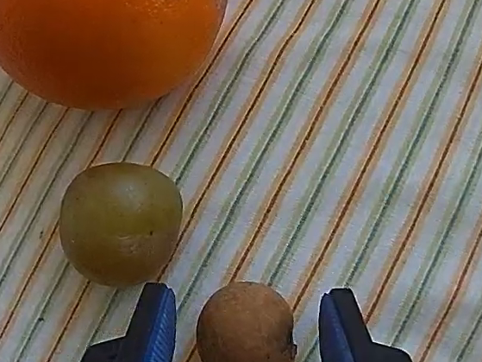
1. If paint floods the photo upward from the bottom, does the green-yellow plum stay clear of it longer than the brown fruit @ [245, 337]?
Yes
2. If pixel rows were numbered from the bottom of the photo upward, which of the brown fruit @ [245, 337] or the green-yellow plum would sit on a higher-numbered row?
The green-yellow plum
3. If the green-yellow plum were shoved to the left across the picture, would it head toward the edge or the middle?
The edge
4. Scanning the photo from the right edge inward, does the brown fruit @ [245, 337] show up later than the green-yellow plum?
No
